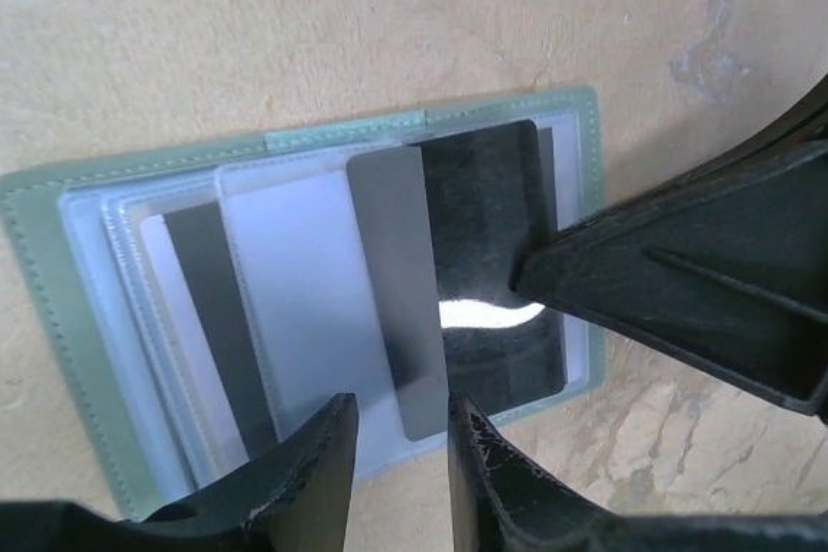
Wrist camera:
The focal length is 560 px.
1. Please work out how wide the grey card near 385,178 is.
~0.020 m
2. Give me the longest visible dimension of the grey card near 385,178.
~0.090 m
